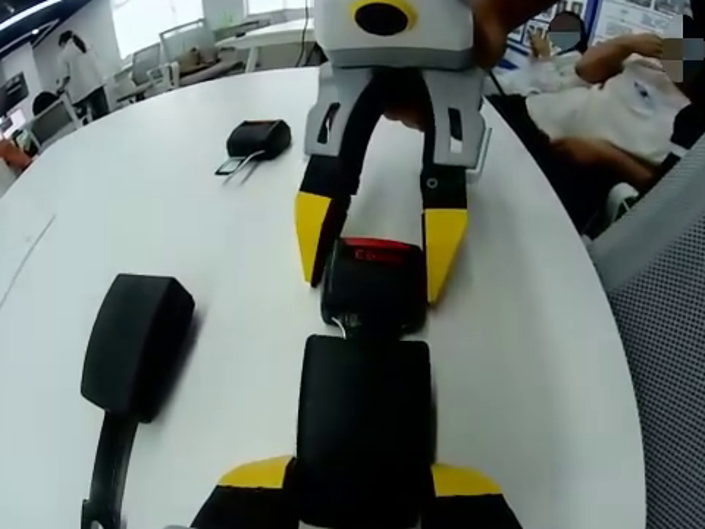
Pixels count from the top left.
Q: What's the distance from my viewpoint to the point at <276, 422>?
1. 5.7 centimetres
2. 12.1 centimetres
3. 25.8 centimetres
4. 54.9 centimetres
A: 2. 12.1 centimetres
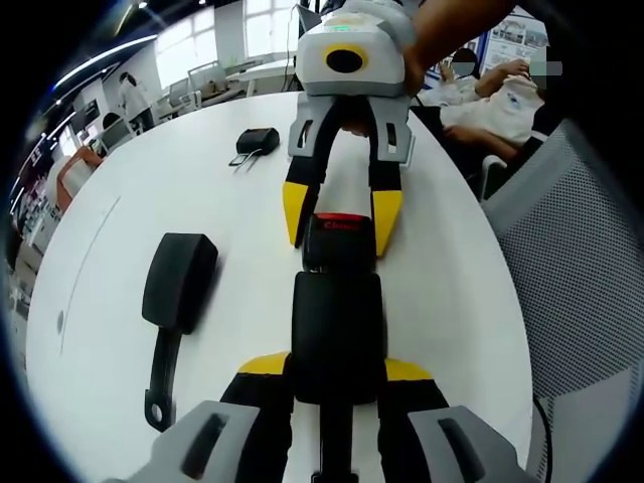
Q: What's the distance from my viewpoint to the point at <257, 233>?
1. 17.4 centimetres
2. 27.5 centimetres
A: 1. 17.4 centimetres
